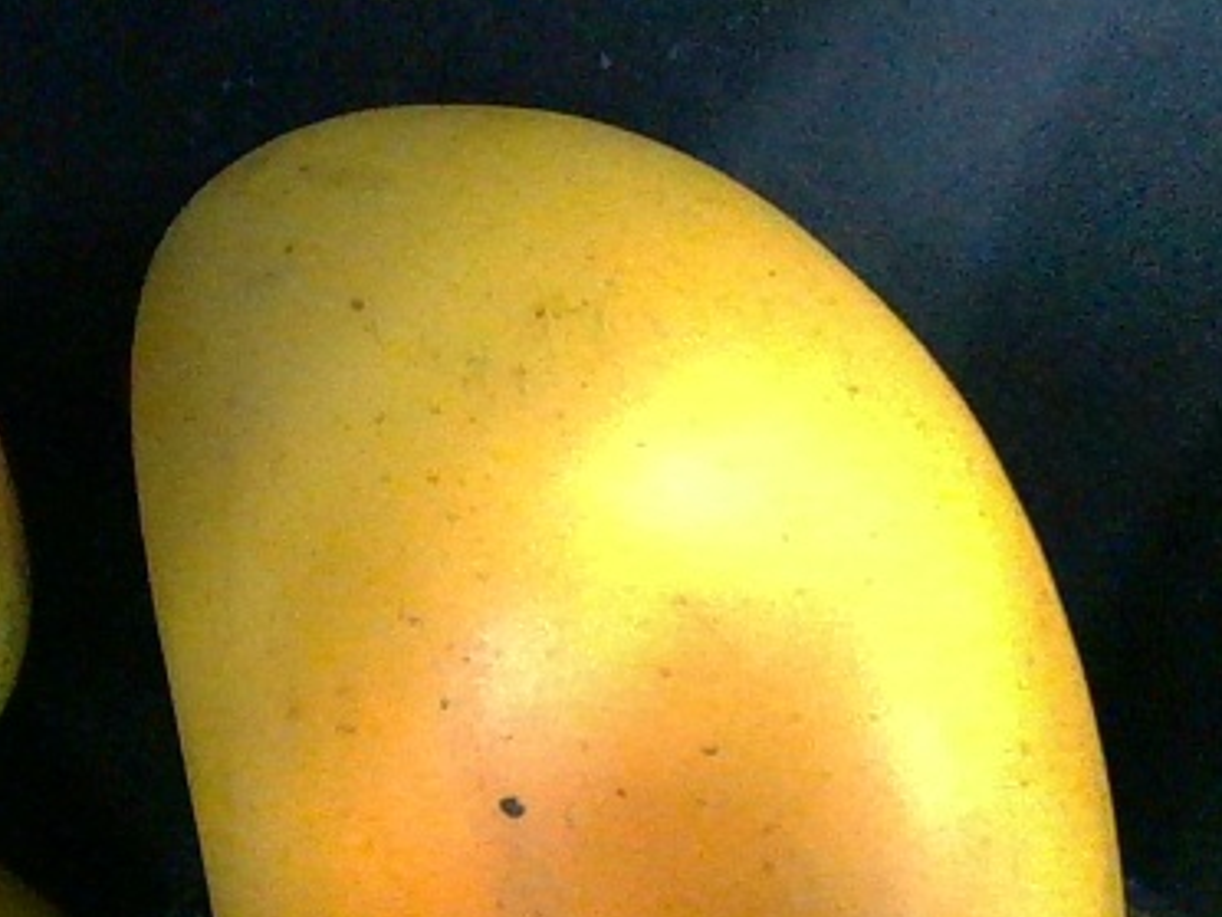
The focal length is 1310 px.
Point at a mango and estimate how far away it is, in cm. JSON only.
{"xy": [638, 797], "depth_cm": 7.1}
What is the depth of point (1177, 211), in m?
0.109
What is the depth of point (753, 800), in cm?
7.1
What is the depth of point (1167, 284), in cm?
11.1
